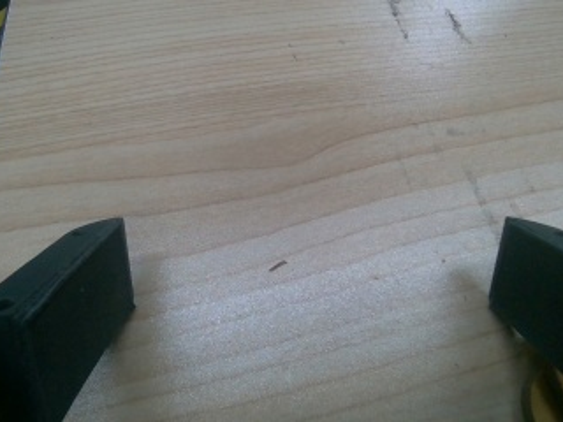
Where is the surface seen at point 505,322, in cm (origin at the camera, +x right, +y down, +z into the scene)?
(5.6, 2.8, 9.7)

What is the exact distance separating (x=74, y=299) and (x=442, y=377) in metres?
0.082

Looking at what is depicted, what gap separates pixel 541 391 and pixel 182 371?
3.09 inches

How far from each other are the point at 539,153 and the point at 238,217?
0.311 feet

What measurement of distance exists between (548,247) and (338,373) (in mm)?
52

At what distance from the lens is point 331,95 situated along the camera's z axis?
0.130 meters

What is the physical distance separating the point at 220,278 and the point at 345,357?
0.037 m

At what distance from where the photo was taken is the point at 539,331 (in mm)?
76

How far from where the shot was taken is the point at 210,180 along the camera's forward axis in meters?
0.114

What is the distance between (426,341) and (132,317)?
2.90 inches

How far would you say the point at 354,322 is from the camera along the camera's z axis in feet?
0.316

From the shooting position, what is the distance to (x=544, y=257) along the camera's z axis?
74mm

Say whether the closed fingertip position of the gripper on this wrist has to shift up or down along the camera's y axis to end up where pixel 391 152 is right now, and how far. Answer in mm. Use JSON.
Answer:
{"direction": "up", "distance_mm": 26}

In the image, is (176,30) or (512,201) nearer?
(512,201)

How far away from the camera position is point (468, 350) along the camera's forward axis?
94 millimetres

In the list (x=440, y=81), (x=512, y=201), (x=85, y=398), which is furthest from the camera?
(x=440, y=81)

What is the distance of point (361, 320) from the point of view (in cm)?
9.7

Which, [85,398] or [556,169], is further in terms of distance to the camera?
[556,169]

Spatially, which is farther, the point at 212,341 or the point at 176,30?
the point at 176,30

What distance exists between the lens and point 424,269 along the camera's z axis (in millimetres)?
103

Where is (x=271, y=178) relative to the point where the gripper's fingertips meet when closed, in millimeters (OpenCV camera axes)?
(-9, -17, 1)

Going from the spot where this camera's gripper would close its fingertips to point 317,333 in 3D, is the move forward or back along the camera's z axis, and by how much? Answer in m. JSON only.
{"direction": "back", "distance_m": 0.019}

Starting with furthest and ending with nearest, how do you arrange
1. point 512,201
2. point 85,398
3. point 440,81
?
point 440,81 → point 512,201 → point 85,398

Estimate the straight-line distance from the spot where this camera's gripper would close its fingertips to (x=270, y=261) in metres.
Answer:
0.015

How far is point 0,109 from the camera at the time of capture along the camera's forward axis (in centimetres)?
12.6

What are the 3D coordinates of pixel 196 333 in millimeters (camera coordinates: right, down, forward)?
(-21, 31, 95)

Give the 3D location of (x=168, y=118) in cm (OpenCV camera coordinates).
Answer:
(-3.8, -3.0, 12.5)
